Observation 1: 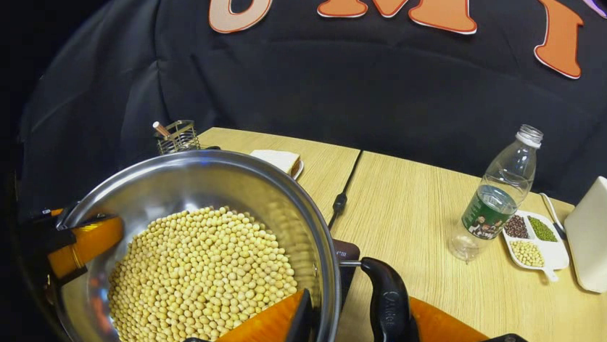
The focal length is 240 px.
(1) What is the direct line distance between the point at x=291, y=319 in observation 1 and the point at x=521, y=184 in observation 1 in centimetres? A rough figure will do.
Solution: Around 25cm.
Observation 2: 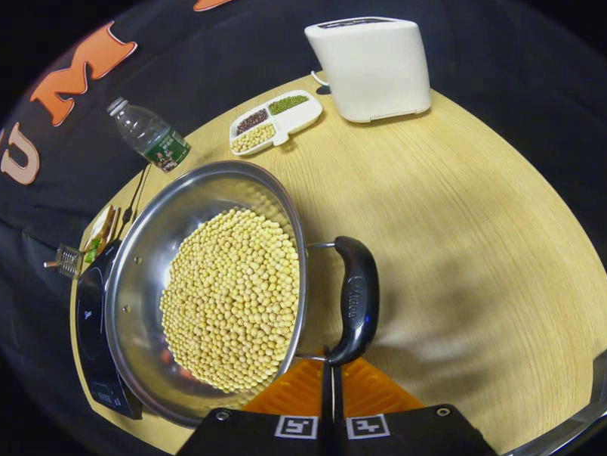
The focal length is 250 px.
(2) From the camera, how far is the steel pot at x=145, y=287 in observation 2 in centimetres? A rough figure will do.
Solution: Around 24cm.
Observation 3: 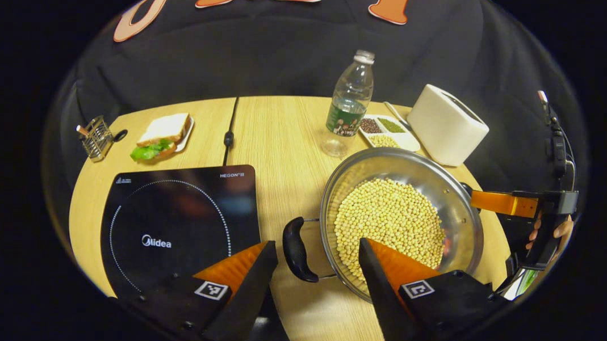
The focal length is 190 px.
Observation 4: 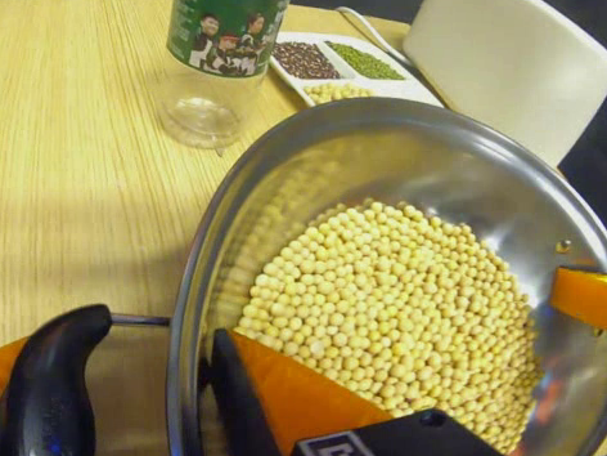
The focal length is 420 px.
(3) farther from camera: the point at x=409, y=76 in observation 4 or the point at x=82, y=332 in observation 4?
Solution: The point at x=409, y=76 in observation 4.
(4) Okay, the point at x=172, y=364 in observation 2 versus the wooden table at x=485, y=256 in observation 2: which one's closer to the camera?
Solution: The wooden table at x=485, y=256 in observation 2.
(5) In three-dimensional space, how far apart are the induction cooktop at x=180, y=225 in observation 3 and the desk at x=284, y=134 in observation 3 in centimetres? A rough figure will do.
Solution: Around 28cm.
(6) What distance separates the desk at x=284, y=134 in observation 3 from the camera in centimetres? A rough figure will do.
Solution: Around 37cm.
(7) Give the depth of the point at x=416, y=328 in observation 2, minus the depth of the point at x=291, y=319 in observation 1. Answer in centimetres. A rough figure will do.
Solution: 4cm.
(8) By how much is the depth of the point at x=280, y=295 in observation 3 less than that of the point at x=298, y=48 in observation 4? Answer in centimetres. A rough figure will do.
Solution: 17cm.
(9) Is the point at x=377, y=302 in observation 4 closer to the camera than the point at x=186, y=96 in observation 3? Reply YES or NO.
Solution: YES.
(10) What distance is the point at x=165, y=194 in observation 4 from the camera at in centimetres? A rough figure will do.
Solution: Around 21cm.
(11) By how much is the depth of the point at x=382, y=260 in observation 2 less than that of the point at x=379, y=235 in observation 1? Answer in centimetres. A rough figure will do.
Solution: 14cm.
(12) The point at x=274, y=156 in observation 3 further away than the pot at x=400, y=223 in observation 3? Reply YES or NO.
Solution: YES.
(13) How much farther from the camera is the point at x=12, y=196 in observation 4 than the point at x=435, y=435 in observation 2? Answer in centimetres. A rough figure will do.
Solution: 13cm.
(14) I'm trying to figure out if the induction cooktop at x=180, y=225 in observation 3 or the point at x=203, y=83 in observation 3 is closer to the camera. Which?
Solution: The induction cooktop at x=180, y=225 in observation 3.
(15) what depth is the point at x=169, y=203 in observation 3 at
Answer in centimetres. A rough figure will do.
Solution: Around 19cm.
